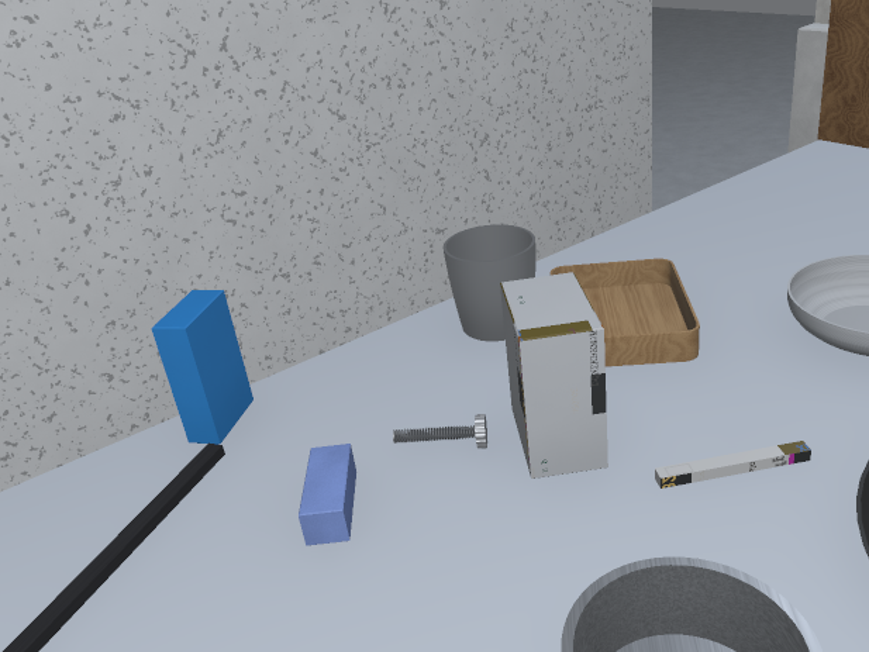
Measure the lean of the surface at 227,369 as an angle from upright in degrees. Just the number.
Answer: 0
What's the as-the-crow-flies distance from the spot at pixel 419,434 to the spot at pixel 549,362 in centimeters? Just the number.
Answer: 10
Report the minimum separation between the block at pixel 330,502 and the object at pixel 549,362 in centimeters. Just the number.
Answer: 9
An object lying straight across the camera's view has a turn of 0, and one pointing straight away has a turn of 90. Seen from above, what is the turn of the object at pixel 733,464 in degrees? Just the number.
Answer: 7
